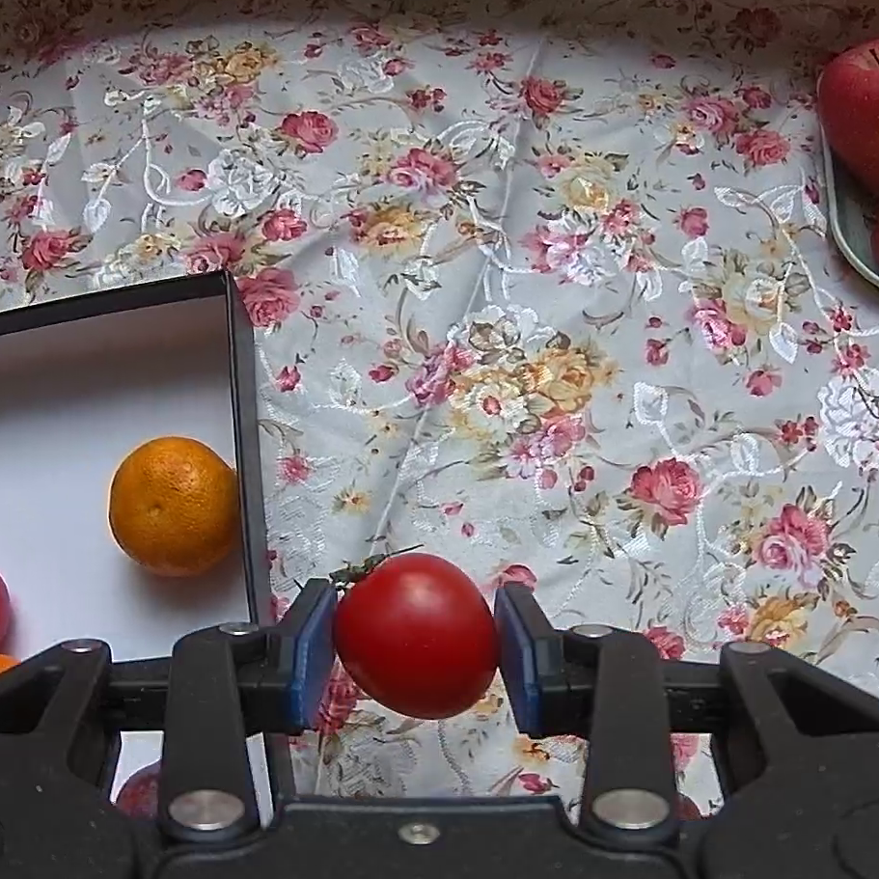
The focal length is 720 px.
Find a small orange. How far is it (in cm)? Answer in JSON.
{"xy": [171, 490], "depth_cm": 19.5}
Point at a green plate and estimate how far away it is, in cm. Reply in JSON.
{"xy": [846, 199], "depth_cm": 26.8}
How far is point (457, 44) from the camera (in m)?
0.304
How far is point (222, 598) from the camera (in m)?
0.218
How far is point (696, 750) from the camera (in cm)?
20.1
